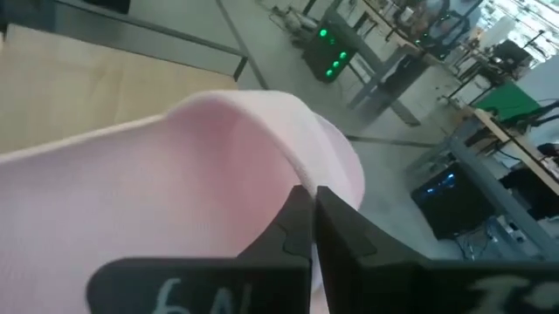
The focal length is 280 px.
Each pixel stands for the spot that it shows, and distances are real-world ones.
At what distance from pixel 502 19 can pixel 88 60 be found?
497.8 cm

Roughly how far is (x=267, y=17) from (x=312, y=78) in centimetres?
109.6

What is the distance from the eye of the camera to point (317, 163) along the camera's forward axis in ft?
0.369

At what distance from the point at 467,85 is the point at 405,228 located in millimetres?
3185

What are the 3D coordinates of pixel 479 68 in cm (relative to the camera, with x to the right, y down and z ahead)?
(289.4, -127.4, 408.4)

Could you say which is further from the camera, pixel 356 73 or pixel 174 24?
pixel 356 73

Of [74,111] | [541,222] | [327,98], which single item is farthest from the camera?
[327,98]

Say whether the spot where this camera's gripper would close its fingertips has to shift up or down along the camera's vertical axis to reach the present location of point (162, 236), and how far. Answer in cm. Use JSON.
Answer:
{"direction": "down", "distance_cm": 2.5}

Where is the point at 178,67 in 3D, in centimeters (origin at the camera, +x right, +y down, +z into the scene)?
(-10.3, -9.0, 28.8)

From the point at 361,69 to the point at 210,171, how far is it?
3.365 metres

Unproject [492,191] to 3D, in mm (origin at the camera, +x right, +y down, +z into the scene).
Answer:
(1618, 267, 2153)

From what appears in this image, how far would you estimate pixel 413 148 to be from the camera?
3360 mm

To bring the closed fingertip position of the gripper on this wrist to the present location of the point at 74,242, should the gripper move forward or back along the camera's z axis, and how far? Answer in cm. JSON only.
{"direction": "forward", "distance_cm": 3.2}

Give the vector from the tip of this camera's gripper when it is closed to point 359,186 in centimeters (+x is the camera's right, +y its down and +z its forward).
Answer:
(3.0, -0.3, 3.7)

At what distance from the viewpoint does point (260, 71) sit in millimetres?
2598

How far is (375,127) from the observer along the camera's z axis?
10.328 feet

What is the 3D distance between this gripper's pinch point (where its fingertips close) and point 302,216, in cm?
3.2

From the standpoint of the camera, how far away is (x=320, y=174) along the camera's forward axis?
109 millimetres

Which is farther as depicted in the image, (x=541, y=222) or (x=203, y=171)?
(x=541, y=222)

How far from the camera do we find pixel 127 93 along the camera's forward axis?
23.2 cm

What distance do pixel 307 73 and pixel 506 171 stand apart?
2.089 metres

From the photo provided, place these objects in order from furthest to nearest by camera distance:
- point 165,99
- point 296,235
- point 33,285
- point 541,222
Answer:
point 541,222 → point 165,99 → point 33,285 → point 296,235

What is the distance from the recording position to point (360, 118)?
10.171 ft

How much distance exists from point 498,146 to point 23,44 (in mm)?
3035

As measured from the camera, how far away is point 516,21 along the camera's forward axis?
3649 mm

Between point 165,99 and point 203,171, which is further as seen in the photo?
point 165,99

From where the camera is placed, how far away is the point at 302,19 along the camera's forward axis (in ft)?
11.729
